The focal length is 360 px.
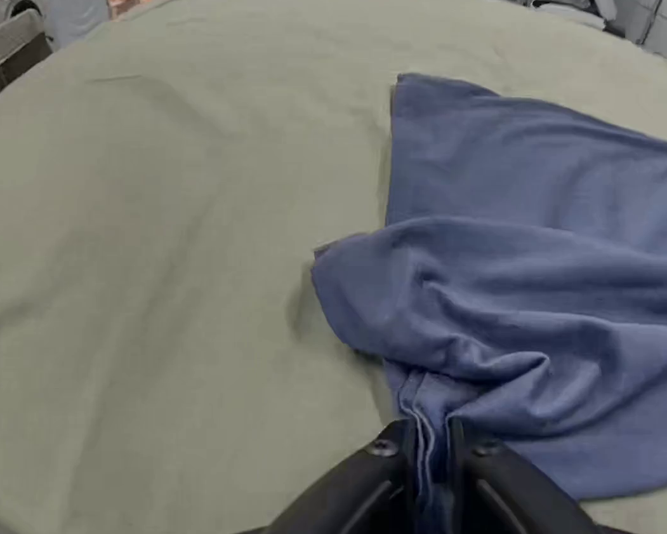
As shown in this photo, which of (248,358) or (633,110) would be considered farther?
(633,110)

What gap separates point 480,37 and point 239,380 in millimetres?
522

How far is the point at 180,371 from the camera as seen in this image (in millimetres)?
133

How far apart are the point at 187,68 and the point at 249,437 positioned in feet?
1.162

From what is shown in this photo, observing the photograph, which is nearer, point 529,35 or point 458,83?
point 458,83

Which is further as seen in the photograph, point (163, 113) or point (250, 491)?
point (163, 113)

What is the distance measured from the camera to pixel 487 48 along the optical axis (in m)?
0.378

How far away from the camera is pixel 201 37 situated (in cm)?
40.6

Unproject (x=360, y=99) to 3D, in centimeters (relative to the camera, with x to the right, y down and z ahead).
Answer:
(1.5, -12.9, 26.0)

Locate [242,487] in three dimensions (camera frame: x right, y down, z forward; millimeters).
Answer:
(-35, 73, 107)

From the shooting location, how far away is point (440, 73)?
302mm

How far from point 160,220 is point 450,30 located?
0.465 meters

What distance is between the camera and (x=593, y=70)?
1.250 ft

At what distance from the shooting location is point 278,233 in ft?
0.568

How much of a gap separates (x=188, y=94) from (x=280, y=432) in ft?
0.919

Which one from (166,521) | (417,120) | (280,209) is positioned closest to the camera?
(166,521)

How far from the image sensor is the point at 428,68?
1.015ft

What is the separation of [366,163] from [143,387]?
16.2 centimetres

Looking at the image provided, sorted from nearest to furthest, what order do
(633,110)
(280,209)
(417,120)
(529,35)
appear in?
(280,209) < (417,120) < (633,110) < (529,35)

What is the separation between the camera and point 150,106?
27.2 centimetres

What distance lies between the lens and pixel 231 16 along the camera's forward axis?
48.0cm

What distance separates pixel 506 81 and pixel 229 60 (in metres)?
0.284

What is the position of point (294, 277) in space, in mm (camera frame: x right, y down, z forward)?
(-17, 4, 156)
